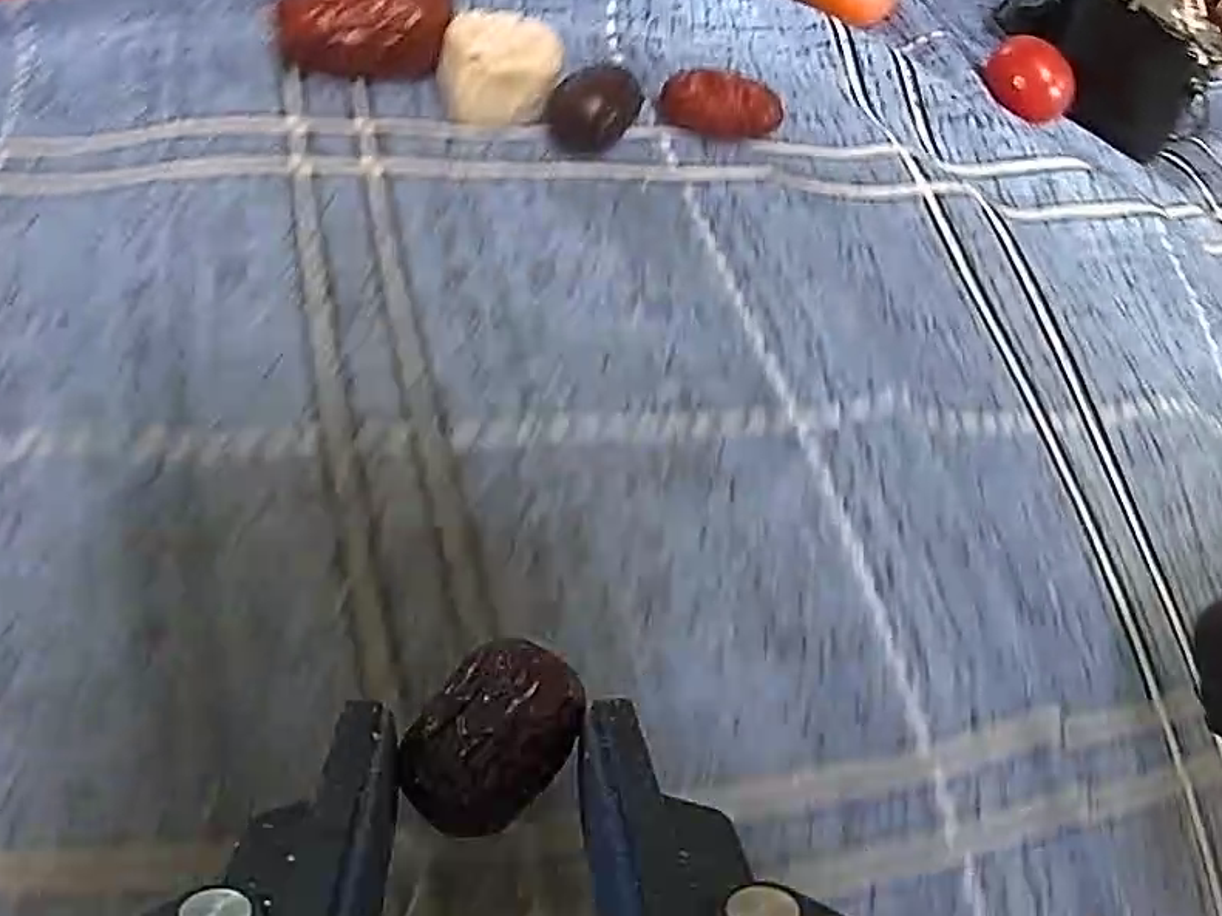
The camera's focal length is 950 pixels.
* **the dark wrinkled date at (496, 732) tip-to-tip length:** 2.7 cm
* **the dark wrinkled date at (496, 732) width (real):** 1.8 cm
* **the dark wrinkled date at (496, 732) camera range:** 11.5 cm
